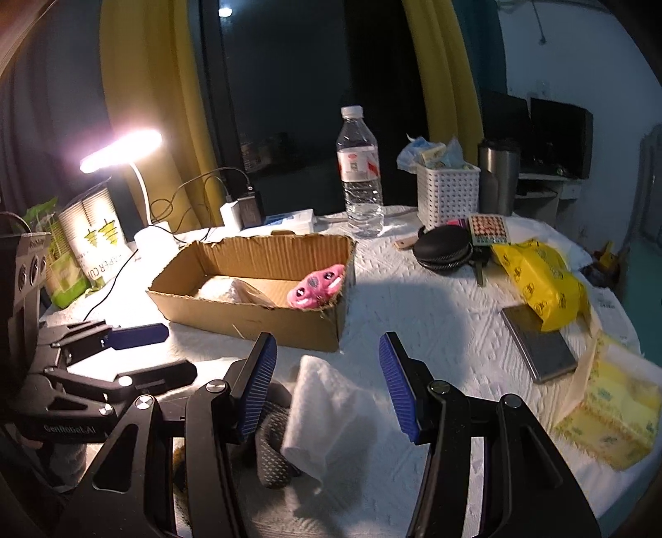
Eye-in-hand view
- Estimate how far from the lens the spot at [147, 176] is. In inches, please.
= 20.6
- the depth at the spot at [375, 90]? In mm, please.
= 766
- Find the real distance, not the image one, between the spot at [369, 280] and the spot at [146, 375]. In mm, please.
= 281
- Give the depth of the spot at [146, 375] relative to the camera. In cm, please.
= 11.1
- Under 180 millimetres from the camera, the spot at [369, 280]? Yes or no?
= No
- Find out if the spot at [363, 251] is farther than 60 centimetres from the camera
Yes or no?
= No
